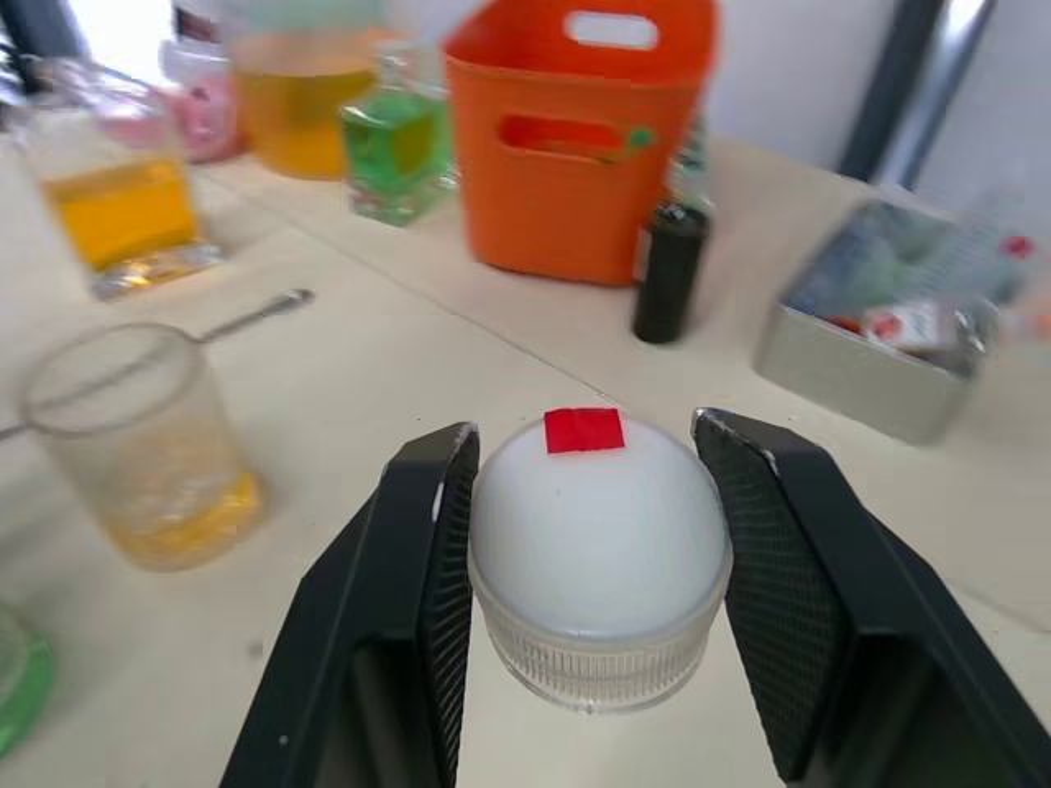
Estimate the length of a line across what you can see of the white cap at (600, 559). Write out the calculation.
True size ~ 4.2 cm
Opposite edges: (600, 407), (600, 711)
Apparent size = 711 - 407 = 304 px
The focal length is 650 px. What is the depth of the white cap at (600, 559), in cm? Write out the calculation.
Distance = focal length * true size / apparent size = 650 * 4.2 / 304 = 9.0 cm
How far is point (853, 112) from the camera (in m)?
0.726
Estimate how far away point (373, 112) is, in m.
0.496
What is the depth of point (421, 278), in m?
0.479
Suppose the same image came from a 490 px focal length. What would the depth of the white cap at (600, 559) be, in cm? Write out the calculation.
Distance = focal length * true size / apparent size = 490 * 4.2 / 304 = 6.8 cm
